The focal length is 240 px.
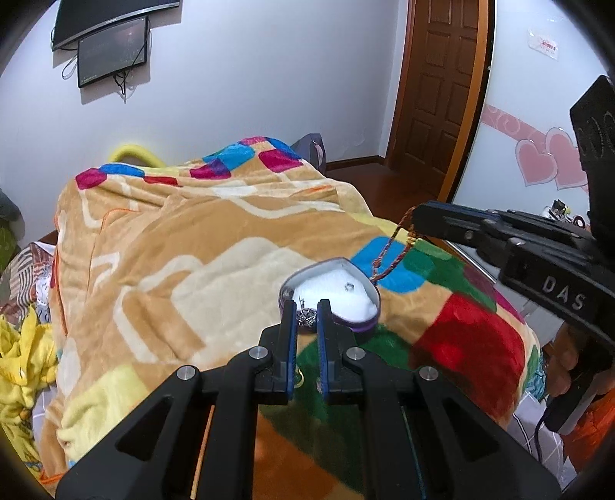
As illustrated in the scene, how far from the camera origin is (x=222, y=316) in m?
0.238

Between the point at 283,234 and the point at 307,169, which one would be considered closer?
the point at 283,234

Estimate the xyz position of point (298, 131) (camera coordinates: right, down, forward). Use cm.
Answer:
(-7.1, -82.5, 153.1)

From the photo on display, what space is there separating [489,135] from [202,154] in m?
1.557

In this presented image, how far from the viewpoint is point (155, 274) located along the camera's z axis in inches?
10.30

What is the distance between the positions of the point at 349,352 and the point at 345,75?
188.3 cm

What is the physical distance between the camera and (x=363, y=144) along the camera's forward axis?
1.967m

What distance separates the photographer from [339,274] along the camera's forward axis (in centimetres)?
27.0

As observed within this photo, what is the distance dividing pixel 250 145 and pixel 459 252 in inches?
46.20

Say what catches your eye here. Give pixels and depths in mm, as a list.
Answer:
- patchwork blanket (215, 246): 300 mm
- purple heart-shaped jewelry box (338, 287): 256 mm
- small silver ornament (306, 317): 211 mm

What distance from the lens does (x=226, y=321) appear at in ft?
0.767

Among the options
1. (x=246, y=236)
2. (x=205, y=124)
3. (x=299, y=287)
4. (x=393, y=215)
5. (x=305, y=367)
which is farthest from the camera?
(x=393, y=215)

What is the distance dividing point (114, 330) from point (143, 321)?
43 millimetres

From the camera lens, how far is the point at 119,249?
0.323 metres

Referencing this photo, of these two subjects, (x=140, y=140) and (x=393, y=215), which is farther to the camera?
(x=393, y=215)

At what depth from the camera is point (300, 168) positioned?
0.680 m

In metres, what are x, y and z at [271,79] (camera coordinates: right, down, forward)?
(-0.227, -1.035, 1.168)

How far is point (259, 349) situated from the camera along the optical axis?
79 mm
